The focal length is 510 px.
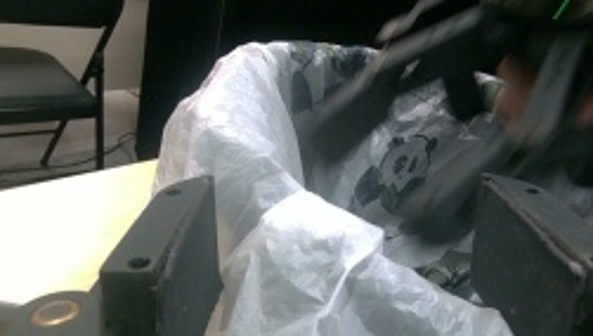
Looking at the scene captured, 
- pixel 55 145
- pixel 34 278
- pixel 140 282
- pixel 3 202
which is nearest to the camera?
pixel 140 282

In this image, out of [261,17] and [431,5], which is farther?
[261,17]

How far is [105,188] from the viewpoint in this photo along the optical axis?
0.583 metres

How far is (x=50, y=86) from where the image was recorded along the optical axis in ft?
4.445

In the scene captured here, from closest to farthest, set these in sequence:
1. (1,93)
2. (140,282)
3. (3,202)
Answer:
(140,282) < (3,202) < (1,93)

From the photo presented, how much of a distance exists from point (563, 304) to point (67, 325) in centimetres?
6.8

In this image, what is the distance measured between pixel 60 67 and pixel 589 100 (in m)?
1.563

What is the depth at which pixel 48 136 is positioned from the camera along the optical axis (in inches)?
70.96

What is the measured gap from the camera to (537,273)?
80 mm

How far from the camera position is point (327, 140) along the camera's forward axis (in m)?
0.223

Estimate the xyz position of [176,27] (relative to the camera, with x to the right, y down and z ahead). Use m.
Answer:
(-0.366, -0.426, 1.566)

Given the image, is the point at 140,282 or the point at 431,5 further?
the point at 431,5

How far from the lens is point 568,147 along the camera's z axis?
169 mm

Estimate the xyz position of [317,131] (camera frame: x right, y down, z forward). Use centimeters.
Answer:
(0.9, -1.6, 22.1)

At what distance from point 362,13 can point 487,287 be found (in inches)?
56.99

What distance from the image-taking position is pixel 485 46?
210 mm

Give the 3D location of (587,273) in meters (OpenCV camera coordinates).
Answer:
(0.040, 0.014, 0.069)

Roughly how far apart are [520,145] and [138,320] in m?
0.139

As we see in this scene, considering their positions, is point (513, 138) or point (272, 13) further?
point (272, 13)

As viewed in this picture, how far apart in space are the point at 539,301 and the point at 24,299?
16.87 inches

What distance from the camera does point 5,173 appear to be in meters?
1.668

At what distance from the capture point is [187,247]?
0.269ft

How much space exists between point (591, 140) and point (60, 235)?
465mm
